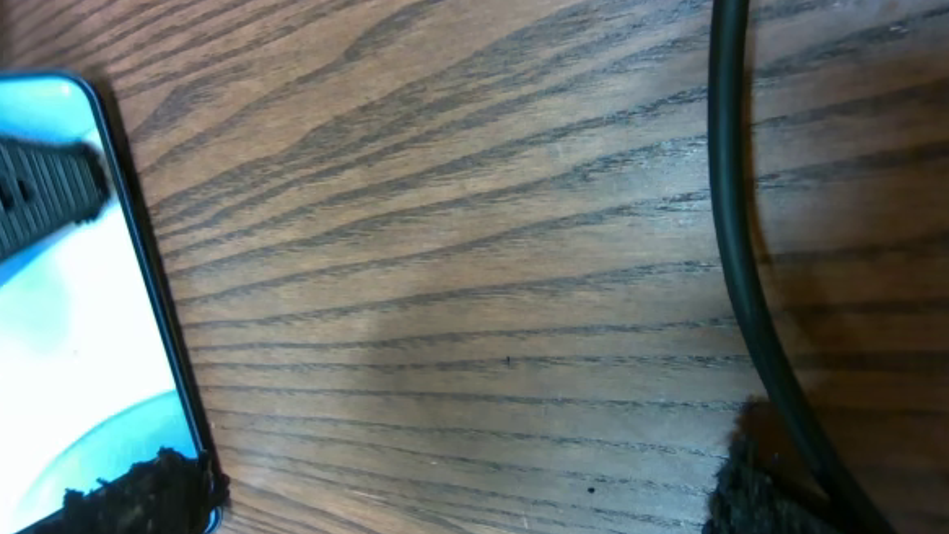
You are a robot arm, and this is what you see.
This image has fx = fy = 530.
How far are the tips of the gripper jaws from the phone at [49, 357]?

6.0 in

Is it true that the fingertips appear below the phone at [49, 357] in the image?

yes

